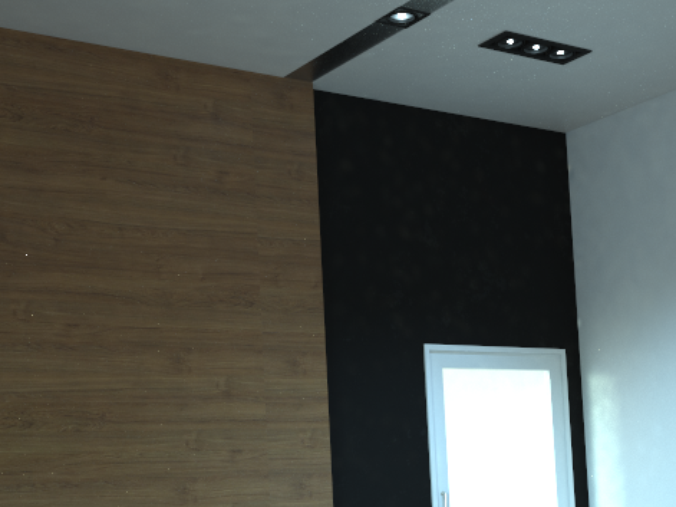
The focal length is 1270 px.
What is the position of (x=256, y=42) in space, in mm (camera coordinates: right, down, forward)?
(-436, -1139, 7214)

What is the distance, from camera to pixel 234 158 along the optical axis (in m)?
7.50

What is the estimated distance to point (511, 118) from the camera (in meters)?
8.71

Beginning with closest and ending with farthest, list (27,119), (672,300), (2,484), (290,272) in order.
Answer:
(2,484) < (27,119) < (290,272) < (672,300)

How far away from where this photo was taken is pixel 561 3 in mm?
6773

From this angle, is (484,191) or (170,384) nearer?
(170,384)

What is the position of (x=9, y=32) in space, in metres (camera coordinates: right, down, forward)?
(-1.68, -1.12, 6.94)

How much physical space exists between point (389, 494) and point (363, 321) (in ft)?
3.55

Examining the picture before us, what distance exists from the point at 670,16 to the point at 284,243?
99.1 inches

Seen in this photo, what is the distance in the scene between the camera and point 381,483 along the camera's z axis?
771 centimetres

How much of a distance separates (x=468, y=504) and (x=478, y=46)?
9.40 ft

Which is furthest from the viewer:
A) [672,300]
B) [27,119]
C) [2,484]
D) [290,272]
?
[672,300]

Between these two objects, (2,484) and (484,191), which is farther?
(484,191)

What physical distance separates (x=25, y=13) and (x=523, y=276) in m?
3.64

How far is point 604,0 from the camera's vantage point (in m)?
6.75

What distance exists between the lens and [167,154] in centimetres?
728

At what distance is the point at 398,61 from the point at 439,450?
2.41 metres

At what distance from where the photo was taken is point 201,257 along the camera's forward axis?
7262 millimetres

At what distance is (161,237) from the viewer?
716cm

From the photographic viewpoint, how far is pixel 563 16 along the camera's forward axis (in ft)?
22.8

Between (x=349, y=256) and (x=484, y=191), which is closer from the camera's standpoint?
(x=349, y=256)

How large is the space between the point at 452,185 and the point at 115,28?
8.26 ft

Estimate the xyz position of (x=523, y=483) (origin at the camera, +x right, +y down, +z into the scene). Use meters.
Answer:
(1.23, 1.53, 8.33)
